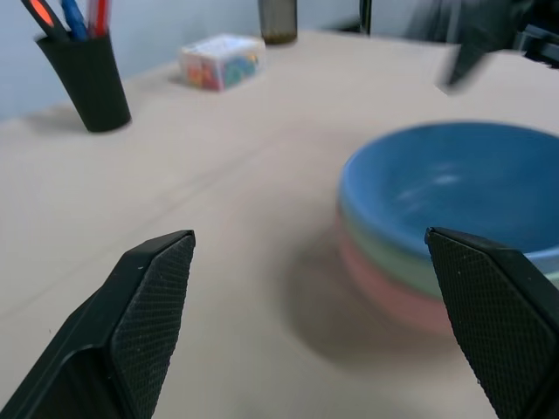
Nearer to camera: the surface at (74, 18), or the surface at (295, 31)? surface at (74, 18)
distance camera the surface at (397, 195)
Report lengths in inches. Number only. 10.1
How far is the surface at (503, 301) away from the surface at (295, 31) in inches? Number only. 33.4
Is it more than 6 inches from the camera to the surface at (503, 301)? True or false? false
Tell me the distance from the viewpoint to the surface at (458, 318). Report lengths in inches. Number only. 3.4
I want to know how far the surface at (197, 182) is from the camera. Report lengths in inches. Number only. 15.0
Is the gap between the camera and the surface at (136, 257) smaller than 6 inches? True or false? true
